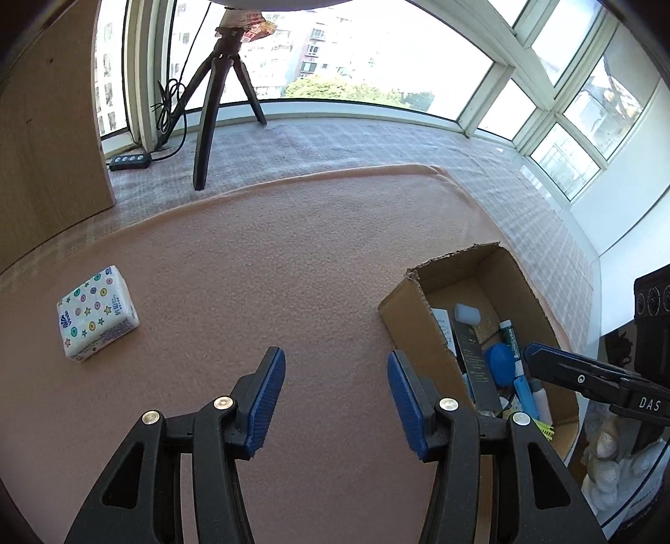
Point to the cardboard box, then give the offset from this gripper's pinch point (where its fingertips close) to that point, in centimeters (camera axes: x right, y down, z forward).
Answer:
(402,301), offset (5.3, -2.2, 7.0)

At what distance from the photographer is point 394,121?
528 millimetres

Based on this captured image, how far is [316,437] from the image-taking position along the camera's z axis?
0.558ft

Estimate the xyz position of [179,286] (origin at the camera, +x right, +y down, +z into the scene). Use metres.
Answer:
(-0.137, 0.001, 0.195)

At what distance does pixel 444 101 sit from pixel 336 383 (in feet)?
2.675

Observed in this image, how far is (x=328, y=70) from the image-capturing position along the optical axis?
37.4 cm

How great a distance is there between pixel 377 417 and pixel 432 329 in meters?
0.086

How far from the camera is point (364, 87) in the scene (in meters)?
0.446

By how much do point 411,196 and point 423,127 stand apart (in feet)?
1.271

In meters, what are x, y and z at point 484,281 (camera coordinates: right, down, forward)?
(0.188, -0.006, 0.290)

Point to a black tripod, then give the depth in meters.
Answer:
(211,104), 0.208 meters

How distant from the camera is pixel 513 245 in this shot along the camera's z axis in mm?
406

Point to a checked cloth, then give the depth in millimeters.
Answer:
(377,147), 421 millimeters

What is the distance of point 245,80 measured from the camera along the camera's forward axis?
242 mm

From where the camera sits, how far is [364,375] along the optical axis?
0.206 metres

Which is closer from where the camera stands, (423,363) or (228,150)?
(423,363)

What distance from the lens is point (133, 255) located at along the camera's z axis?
19.2 cm

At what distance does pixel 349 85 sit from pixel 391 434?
600 mm

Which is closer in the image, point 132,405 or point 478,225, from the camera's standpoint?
point 132,405

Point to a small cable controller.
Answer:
(130, 161)

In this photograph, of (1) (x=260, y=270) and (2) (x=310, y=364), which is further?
(1) (x=260, y=270)

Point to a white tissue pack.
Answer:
(97, 312)
